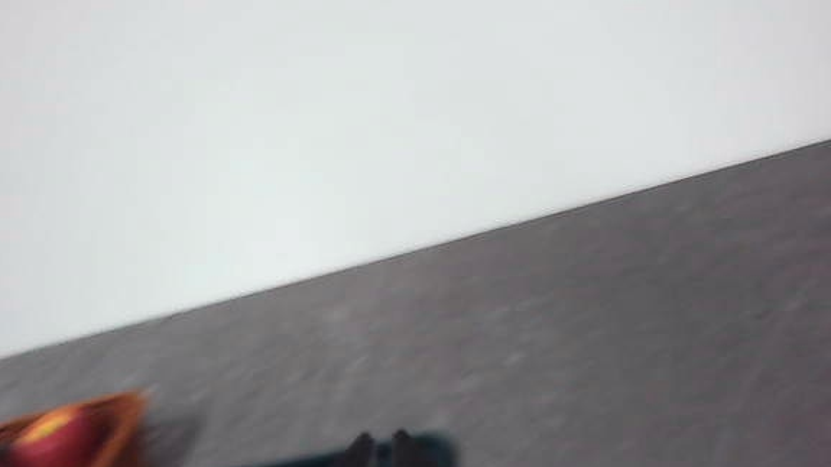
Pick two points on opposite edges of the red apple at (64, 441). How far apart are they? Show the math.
True size ≈ 7.2 cm
Opposite edges: (12, 445), (99, 439)
Apparent size = sqrt((99 - 12)^2 + (445 - 439)^2) = 87 px
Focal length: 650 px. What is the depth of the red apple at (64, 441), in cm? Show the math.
Depth = focal length * true size / apparent size = 650 * 7.2 / 87 = 53.8 cm
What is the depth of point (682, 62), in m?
0.659
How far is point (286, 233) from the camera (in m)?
0.815
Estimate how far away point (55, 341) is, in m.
0.958
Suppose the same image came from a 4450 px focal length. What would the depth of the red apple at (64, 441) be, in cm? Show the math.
Depth = focal length * true size / apparent size = 4450 * 7.2 / 87 = 368.3 cm
